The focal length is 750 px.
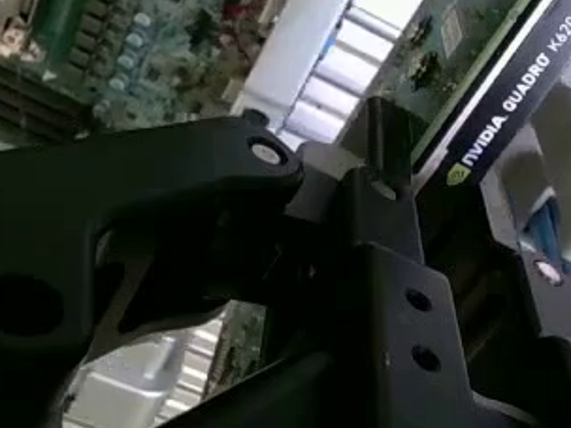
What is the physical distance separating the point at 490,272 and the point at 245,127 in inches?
1.87

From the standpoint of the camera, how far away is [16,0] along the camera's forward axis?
39.7 centimetres

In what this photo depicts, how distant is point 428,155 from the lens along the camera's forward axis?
0.129 m

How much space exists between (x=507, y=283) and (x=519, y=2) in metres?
0.047

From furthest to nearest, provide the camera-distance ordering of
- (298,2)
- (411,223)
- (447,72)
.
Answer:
(298,2)
(447,72)
(411,223)

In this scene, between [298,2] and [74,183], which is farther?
[298,2]

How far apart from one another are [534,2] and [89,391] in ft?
0.899

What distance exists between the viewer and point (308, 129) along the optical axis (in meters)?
0.446

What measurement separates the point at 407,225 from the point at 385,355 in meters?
0.034

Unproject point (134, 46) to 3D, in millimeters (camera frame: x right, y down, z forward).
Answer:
(-78, -88, 403)

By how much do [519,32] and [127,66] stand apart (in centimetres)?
31.5

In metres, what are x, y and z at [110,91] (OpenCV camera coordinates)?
(-0.094, -0.067, 0.423)

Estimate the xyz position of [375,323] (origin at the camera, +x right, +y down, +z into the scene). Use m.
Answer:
(0.010, 0.012, 0.083)

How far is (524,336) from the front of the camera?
10.3 centimetres

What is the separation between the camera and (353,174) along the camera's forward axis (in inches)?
4.56

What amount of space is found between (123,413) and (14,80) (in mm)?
196

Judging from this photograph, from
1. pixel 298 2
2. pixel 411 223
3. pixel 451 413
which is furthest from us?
pixel 298 2

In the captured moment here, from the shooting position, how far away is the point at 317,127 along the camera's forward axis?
44.4cm

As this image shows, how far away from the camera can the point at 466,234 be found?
5.18 inches

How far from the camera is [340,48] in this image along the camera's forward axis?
0.414m

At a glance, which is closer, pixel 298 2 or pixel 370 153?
pixel 370 153

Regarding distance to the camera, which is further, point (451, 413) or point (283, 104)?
point (283, 104)

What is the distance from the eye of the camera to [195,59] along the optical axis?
406 mm
